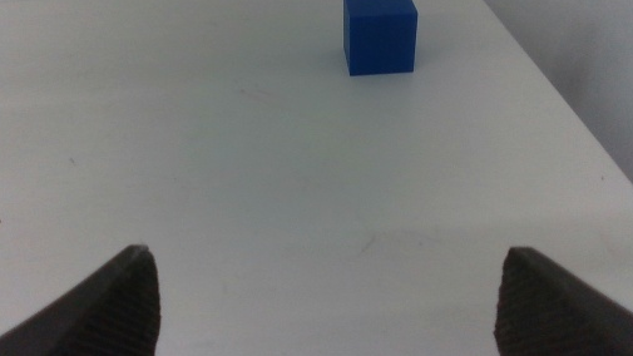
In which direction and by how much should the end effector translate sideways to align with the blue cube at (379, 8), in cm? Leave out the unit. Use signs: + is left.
-5.4
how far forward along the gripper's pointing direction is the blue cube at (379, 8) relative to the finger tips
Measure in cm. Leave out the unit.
33.8
